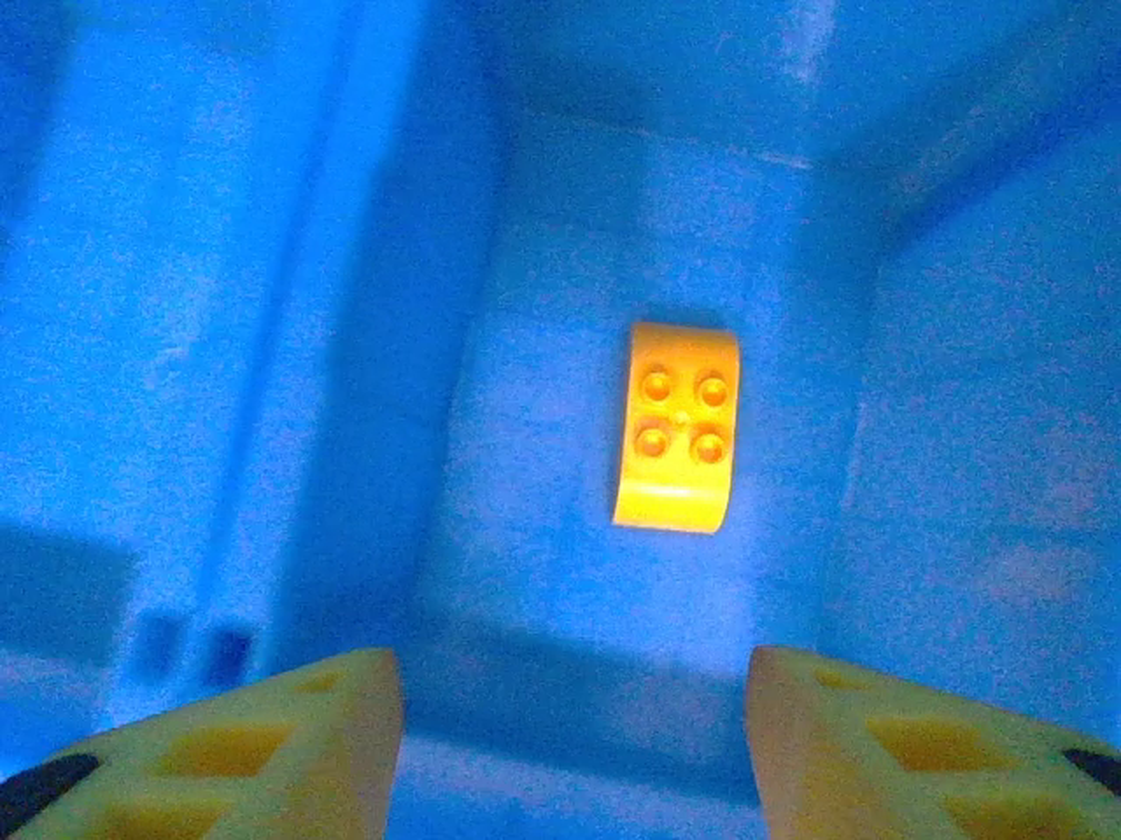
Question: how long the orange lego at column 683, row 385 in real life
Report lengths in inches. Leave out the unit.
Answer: 2.4

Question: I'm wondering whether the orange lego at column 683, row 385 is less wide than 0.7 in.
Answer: nope

